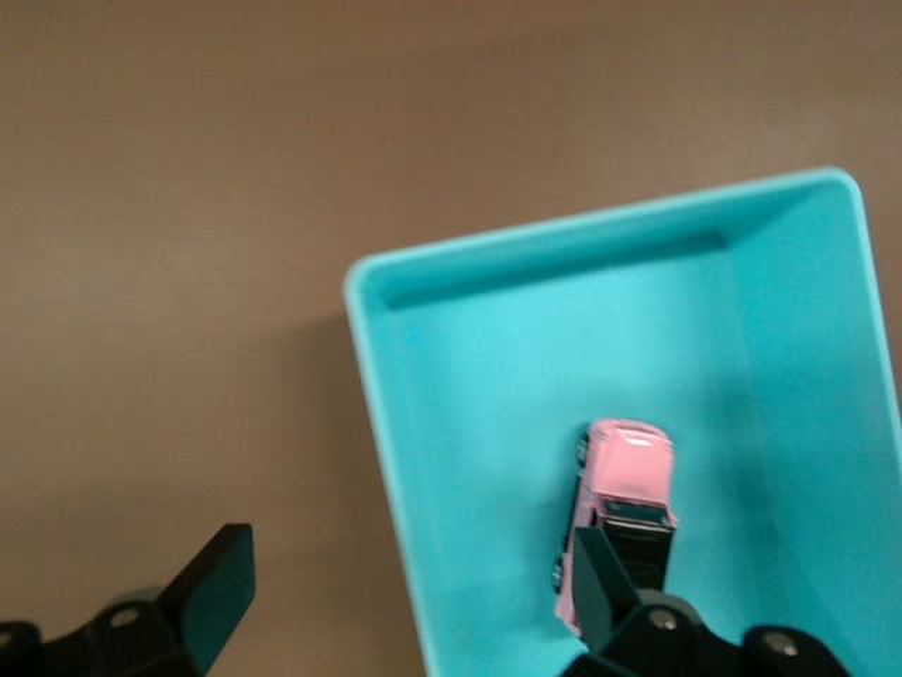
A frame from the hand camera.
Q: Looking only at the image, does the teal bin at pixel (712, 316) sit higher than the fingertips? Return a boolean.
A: true
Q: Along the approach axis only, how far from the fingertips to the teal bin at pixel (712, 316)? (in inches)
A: 7.0 inches
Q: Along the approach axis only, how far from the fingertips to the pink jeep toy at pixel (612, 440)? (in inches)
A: 5.0 inches
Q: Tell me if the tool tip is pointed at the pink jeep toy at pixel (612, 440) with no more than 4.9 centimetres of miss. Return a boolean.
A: false
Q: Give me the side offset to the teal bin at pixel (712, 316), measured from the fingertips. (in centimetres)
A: right 17.2 centimetres
